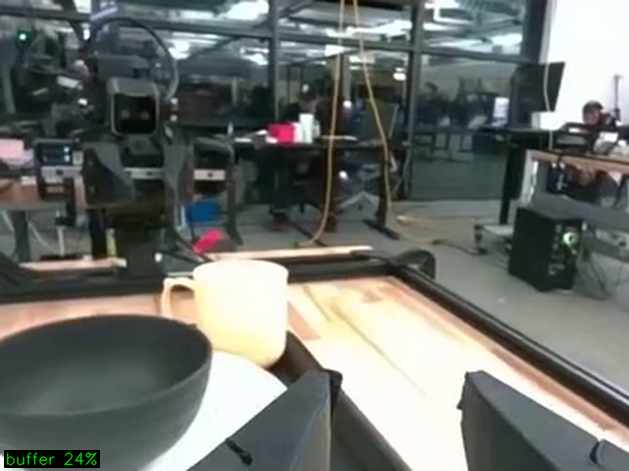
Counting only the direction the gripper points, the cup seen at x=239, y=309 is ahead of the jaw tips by 36 cm.
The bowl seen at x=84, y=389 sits 36 cm from the gripper's fingertips.
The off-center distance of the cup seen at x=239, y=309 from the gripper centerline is 11 cm to the left.
